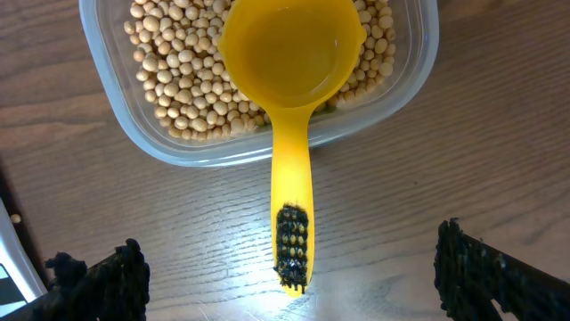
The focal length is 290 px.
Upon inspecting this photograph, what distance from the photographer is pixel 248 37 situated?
0.143m

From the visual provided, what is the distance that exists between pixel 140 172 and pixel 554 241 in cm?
33.0

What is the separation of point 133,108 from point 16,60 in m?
0.142

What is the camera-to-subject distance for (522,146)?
0.702 ft

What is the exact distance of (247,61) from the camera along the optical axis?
14.5 cm

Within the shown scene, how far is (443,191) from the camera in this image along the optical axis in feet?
0.726

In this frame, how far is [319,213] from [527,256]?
17.2 cm

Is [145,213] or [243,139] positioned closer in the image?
[243,139]

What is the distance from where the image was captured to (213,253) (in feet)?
0.771

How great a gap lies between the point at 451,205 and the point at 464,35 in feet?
0.410

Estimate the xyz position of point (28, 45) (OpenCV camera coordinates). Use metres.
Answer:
(-0.183, -0.082, 0.206)

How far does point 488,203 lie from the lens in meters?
0.223

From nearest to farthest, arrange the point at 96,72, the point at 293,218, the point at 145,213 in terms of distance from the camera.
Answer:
1. the point at 293,218
2. the point at 96,72
3. the point at 145,213

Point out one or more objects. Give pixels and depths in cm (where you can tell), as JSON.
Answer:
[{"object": "bright yellow scoop", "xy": [289, 106], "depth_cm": 13.9}, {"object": "clear plastic tub", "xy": [169, 146]}]

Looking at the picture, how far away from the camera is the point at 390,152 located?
0.216 metres

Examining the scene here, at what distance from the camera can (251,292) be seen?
0.792 feet

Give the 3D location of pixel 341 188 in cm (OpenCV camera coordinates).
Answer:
(4.5, 2.3, 22.2)

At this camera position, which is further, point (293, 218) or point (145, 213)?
point (145, 213)
